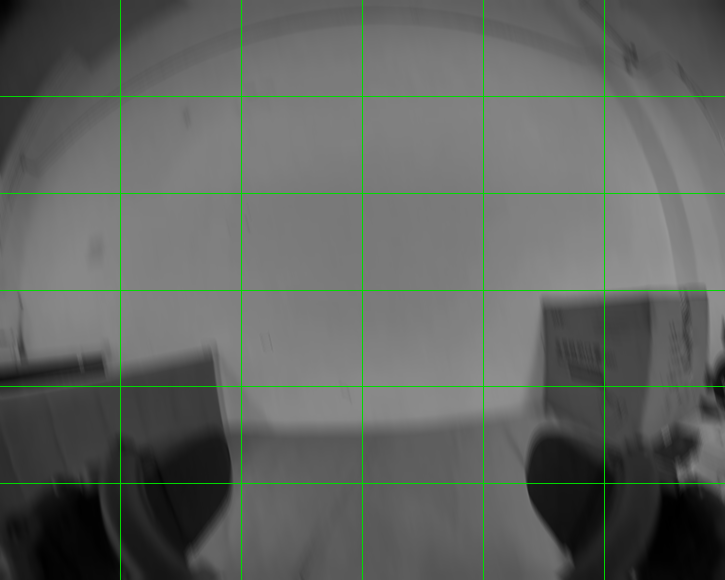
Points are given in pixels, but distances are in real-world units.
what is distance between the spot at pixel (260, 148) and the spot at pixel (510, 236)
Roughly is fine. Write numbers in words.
One thousand two hundred ninety-three millimetres.
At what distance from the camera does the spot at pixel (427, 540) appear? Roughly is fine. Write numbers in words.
Three hundred sixty-two millimetres.
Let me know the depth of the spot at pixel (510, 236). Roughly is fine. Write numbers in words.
One thousand eighty millimetres.
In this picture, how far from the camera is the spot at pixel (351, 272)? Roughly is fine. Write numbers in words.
One thousand one hundred three millimetres.
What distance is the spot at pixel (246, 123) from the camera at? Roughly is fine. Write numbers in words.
One thousand two hundred eighteen millimetres.
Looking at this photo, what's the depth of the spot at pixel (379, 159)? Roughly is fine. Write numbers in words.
One thousand one hundred forty-six millimetres.
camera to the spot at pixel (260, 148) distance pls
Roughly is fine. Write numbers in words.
One thousand one hundred ninety-two millimetres.
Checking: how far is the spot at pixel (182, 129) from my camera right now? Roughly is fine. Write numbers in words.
One thousand two hundred fifty-six millimetres.
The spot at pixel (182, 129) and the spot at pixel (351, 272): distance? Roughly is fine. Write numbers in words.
One thousand four hundred eighty-five millimetres.
